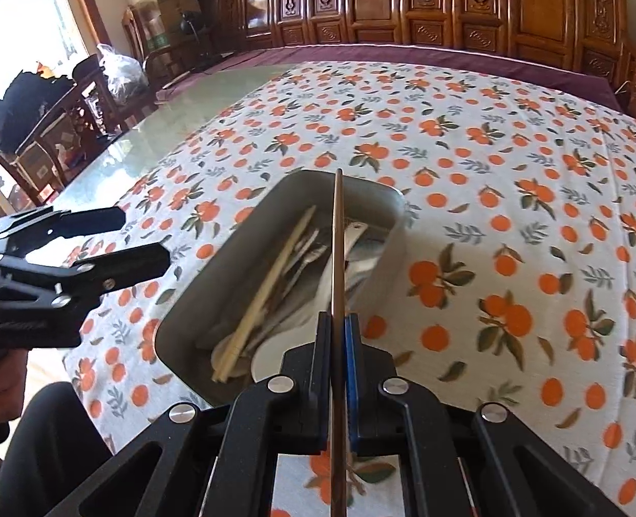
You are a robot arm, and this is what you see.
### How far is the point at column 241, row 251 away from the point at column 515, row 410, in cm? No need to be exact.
The point at column 515, row 410 lies at a distance from the point at column 241, row 251 of about 25 centimetres.

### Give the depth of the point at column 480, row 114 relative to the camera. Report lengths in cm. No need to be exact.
The distance between the lens and the point at column 480, row 114 is 39 centimetres.

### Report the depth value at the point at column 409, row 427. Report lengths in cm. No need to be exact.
The depth of the point at column 409, row 427 is 6 centimetres.

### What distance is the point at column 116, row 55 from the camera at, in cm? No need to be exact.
From the lens, the point at column 116, row 55 is about 136 centimetres away.

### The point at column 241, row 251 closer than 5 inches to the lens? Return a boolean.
False

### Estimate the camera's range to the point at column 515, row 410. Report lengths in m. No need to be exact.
Along the camera's viewing axis, the point at column 515, row 410 is 0.17 metres out.

